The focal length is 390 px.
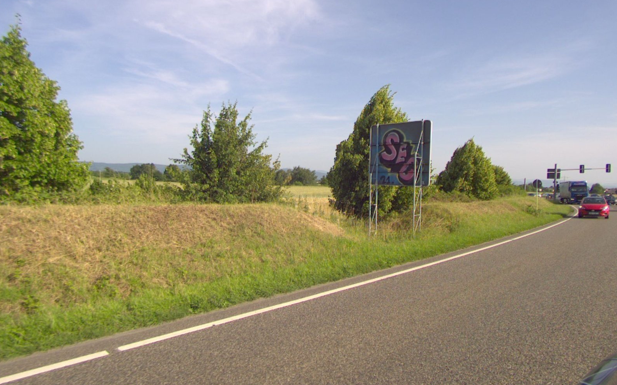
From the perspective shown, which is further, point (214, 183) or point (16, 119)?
point (214, 183)

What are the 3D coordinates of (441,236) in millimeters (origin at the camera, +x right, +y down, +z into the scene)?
(4512, 1431, 13547)

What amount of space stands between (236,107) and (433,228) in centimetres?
804

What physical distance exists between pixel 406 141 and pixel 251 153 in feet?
20.4

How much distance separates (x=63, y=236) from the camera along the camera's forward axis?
562cm

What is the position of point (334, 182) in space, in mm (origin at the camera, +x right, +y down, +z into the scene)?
(1247, -486, 18947)

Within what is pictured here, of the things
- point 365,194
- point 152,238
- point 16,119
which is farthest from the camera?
point 365,194

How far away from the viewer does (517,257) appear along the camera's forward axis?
9.82 metres

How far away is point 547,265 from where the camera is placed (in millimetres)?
8607

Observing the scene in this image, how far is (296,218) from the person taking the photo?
970 cm

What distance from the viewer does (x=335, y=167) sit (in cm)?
1888

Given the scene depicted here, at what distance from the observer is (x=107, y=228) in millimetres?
6279

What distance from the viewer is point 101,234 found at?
19.8ft

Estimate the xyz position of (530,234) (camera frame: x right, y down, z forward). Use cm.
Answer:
(848, 154, 1553)

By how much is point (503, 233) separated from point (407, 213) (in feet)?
13.0

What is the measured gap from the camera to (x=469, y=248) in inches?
447

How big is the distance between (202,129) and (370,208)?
9.28 meters

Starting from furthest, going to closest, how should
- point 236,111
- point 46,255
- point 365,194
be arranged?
point 365,194 → point 236,111 → point 46,255

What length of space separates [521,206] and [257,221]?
24489mm

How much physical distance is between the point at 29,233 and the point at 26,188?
278 centimetres

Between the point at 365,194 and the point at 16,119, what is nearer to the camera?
the point at 16,119

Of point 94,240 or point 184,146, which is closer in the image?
point 94,240

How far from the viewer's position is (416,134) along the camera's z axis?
1456cm
